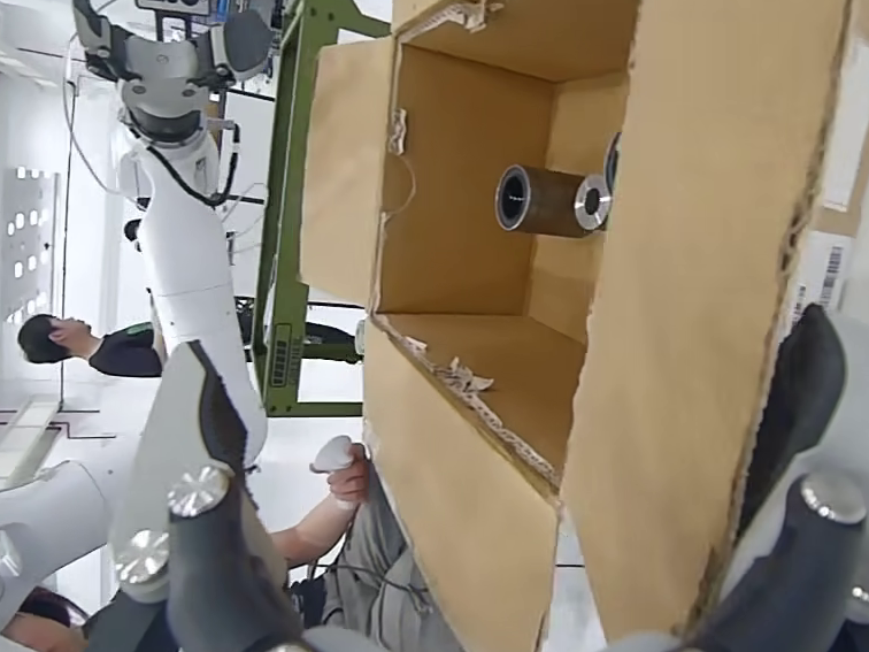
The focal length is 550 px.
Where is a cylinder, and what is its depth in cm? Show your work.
Location: (532, 201)
Edges: (541, 233), (547, 170)
Span in pixels = √((547 − 541)² + (233 − 170)²) = 63 px
Physical span ≈ 4.8 cm
Distance = focal length × physical span ÷ span in pixels = 550 × 4.8 ÷ 63 = 41.9 cm
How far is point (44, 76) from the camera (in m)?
5.526
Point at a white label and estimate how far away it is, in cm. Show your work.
Location: (864, 62)
Edges: (833, 210), (868, 43)
Span in pixels = √((868 − 833)² + (210 − 43)²) = 171 px
Physical span ≈ 7.7 cm
Distance = focal length × physical span ÷ span in pixels = 550 × 7.7 ÷ 171 = 24.8 cm
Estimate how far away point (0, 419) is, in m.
5.506
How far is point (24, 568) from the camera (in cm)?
45.1
